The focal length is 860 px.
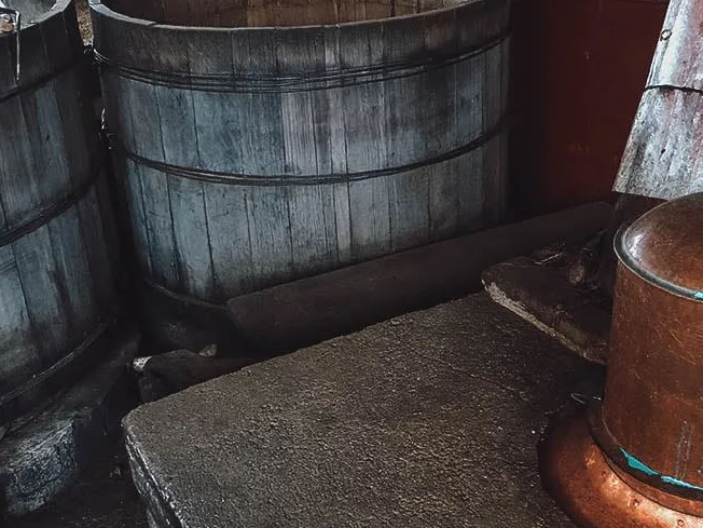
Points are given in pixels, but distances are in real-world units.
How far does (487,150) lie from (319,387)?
56.2 inches

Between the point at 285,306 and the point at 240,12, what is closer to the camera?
the point at 285,306

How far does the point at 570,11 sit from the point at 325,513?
260cm

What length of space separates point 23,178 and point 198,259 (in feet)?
2.24

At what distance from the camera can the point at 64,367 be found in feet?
10.2

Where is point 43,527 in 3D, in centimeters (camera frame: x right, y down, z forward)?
(-108, 92, 305)

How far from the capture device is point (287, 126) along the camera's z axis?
2856 mm

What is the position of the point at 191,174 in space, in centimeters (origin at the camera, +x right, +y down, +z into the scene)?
(-56, -31, 299)

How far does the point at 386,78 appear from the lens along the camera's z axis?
286 cm

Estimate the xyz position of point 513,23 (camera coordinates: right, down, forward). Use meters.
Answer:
(0.74, -1.10, 3.88)

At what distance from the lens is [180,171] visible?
9.86 ft

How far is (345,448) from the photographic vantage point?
207 centimetres

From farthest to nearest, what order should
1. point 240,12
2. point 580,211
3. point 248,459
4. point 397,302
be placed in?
point 240,12, point 580,211, point 397,302, point 248,459

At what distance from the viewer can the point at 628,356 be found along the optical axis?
1.59 meters

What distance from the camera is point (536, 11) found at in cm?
378

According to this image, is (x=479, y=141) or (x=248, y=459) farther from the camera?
(x=479, y=141)

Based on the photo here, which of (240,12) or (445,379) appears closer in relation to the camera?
(445,379)

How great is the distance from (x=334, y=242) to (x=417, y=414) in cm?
107

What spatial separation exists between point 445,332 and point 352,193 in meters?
0.75

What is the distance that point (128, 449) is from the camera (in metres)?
2.20

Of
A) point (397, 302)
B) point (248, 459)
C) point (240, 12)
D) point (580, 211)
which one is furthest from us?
point (240, 12)

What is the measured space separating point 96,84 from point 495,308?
2086 millimetres

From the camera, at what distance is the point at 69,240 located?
3.04 m
